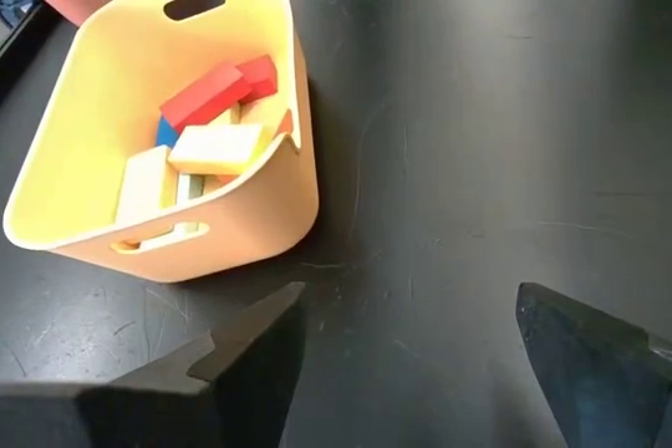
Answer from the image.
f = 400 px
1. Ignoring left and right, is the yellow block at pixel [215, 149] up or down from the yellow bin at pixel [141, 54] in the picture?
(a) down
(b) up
(a)
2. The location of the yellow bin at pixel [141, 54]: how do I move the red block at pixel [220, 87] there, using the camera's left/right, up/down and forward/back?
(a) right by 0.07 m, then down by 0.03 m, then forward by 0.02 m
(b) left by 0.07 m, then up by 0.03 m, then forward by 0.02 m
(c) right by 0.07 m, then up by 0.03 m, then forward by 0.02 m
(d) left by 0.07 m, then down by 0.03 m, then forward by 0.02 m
(b)
